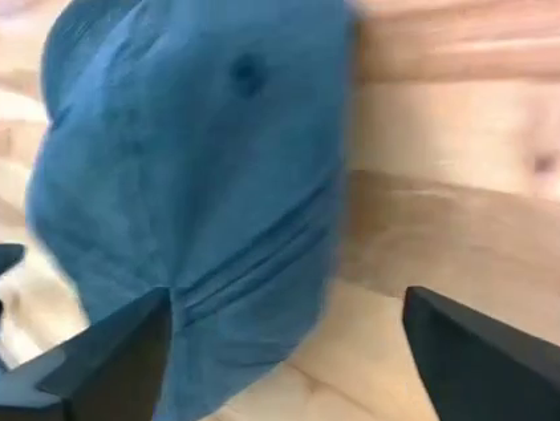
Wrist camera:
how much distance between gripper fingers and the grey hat 0.056 m in a straight line.
